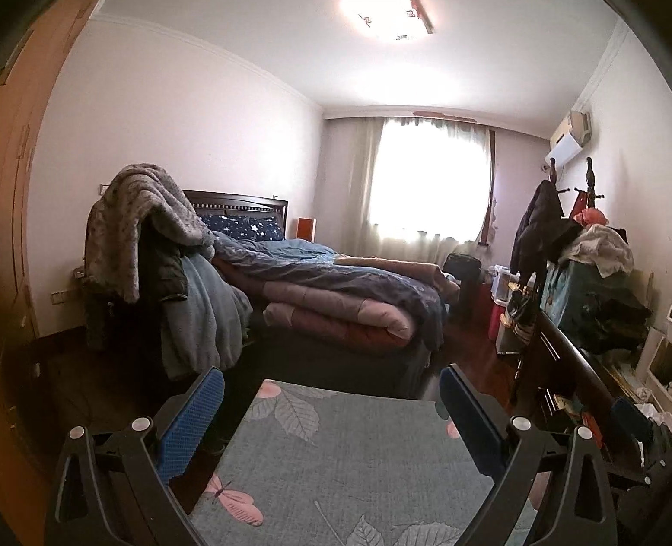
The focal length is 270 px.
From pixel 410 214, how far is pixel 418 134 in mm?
1127

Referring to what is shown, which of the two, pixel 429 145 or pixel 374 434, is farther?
pixel 429 145

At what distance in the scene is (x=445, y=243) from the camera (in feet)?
10.23

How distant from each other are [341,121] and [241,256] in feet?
10.85

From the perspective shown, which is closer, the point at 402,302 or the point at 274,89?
the point at 402,302

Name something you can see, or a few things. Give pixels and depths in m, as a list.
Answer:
- chair (161, 263): 0.607 m
- bed (334, 297): 0.887 m
- teal floral cloth (347, 461): 0.393 m

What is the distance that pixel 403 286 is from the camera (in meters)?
0.83

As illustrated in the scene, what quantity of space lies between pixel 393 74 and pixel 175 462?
3.23 m

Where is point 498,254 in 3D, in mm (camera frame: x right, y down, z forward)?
(2022, -265, 2842)

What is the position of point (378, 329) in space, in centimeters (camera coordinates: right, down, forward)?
(13.4, 17.7, 81.5)

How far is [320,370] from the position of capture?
90.1cm

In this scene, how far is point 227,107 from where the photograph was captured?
7.003ft

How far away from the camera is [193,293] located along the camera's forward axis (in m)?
0.69

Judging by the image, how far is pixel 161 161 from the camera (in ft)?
5.62

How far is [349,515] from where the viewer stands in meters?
0.27

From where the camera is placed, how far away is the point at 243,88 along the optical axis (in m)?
2.21

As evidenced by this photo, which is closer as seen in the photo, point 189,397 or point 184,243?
point 189,397

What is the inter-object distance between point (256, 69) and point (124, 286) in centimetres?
295.4
